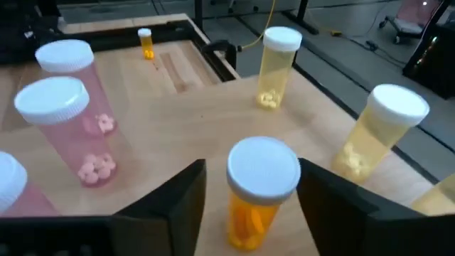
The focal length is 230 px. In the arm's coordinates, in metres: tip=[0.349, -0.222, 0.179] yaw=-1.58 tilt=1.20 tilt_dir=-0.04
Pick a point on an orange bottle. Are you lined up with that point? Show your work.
Orange bottle: pixel (257, 195)
Going straight down, the gripper lands at: (254, 167)
Gap right in the picture ~ -0.004 m
Gap up in the picture ~ -0.028 m
Picture right, in the arm's axes = (cos(yaw), sin(yaw)) = (cos(-1.58), sin(-1.58)) = (-0.009, -1.000)
Picture up, in the arm's axes = (-sin(yaw), cos(yaw)) = (1.000, -0.009)
Move = gap right * picture right + gap up * picture up = -0.004 * (-0.009, -1.000) + (-0.028) * (1.000, -0.009) = (-0.028, 0.004) m
New position = tip + move = (0.349, -0.222) + (-0.028, 0.004) = (0.321, -0.218) m
Length of the move = sqrt((-0.028)**2 + 0.004**2) = 0.028 m
Lined up (within 0.02 m)? 0.028 >= 0.02, so no
